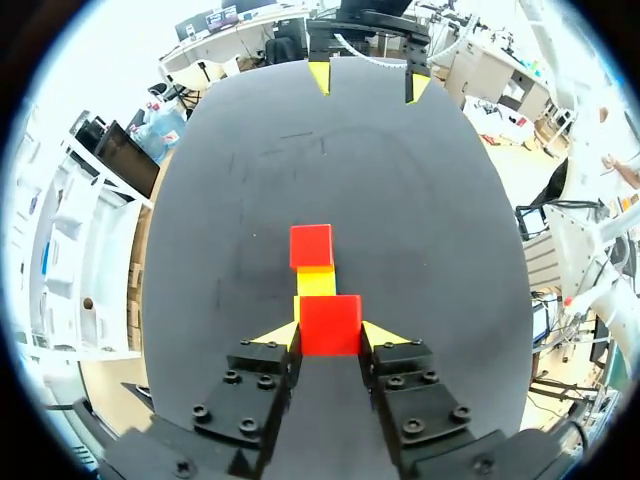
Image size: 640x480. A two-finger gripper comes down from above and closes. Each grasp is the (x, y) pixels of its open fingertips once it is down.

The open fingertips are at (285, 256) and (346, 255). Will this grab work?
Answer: Yes

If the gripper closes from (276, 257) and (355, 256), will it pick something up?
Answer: Yes

